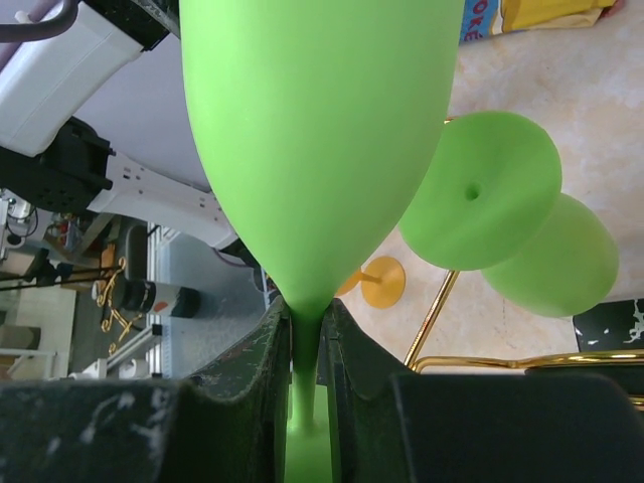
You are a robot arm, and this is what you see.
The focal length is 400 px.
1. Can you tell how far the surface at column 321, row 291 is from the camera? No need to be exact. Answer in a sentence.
Relative to the camera, the surface at column 321, row 291 sits at a depth of 12 centimeters.
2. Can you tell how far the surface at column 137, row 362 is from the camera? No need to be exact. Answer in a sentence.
Relative to the camera, the surface at column 137, row 362 sits at a depth of 99 centimeters.
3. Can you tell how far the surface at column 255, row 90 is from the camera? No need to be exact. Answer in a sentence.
Relative to the camera, the surface at column 255, row 90 sits at a depth of 9 centimeters.
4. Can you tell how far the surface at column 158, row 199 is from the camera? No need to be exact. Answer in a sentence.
Relative to the camera, the surface at column 158, row 199 sits at a depth of 50 centimeters.
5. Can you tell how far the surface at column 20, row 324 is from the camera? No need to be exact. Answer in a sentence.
Relative to the camera, the surface at column 20, row 324 sits at a depth of 422 centimeters.
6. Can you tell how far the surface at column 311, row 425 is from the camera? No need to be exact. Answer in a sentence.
Relative to the camera, the surface at column 311, row 425 sits at a depth of 13 centimeters.
